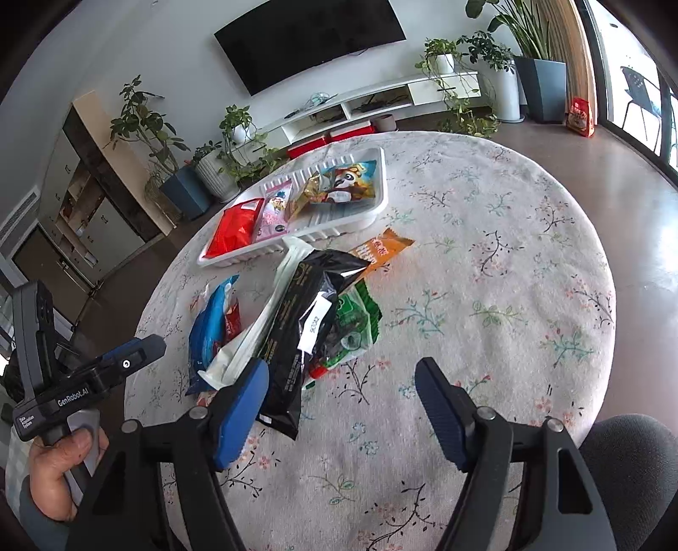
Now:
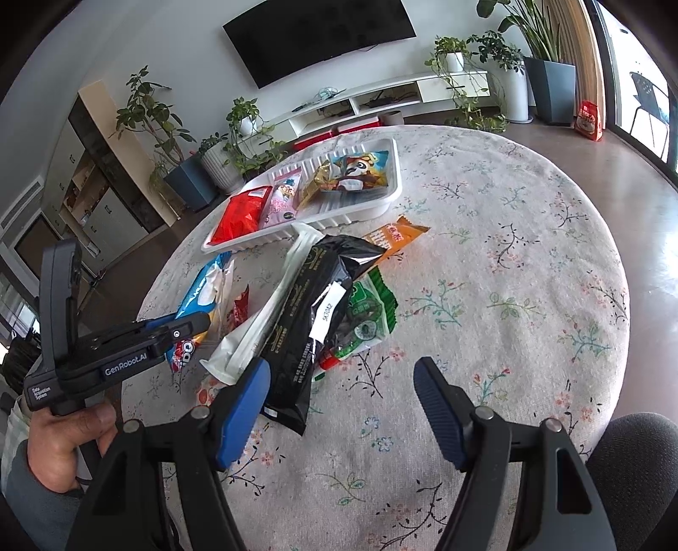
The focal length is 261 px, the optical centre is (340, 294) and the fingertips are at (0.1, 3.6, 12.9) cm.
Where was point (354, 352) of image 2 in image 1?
[342, 361]
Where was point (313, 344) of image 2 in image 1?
[302, 355]
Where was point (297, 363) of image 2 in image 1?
[287, 373]
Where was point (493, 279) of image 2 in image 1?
[475, 287]
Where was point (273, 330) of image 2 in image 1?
[264, 343]
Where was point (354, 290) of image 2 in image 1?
[342, 303]
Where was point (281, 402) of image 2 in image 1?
[274, 410]
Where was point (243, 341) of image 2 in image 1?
[237, 353]
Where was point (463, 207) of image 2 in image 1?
[449, 215]
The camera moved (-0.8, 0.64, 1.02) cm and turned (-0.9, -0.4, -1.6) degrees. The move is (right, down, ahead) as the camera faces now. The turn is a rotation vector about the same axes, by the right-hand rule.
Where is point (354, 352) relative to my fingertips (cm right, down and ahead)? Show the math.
In image 1: (342, 361)
Lens distortion: small
Without the rotation = (342, 361) rotated by (0.9, 0.4, 1.6) degrees = (342, 357)
Parallax in x = 342 - 354 = -12 px
Pixels from centre = 342 - 340 = 2 px
Depth = (focal length * move right - pixels from centre * move ahead) / parallax = (261 * (-0.8) - 2 * 1.02) / (-12) = (-208.8 - 2.04) / (-12) = -210.84 / (-12) = 17.6 cm
Right of the camera = (x - centre x) * depth / focal length = (354 - 340) * 17.6 / 261 = 0.9 cm
Down from the camera = (y - centre y) * depth / focal length = (352 - 294) * 17.6 / 261 = 3.9 cm
Offset = (right, down, depth) - fingertips = (0.9, 3.9, 17.6) - (0.1, 3.6, 12.9) = (0.8, 0.3, 4.7) cm
Between the fingers? no
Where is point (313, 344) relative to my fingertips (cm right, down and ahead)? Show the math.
In image 1: (302, 355)
Lens distortion: too large to triangulate
Depth by eye ~ 15.8 cm
Right of the camera = (x - centre x) * depth / focal length = (313 - 340) * 15.8 / 261 = -1.6 cm
Down from the camera = (y - centre y) * depth / focal length = (344 - 294) * 15.8 / 261 = 3.0 cm
Offset = (right, down, depth) - fingertips = (-1.6, 3.0, 15.8) - (0.1, 3.6, 12.9) = (-1.7, -0.6, 2.9) cm
Between the fingers? no
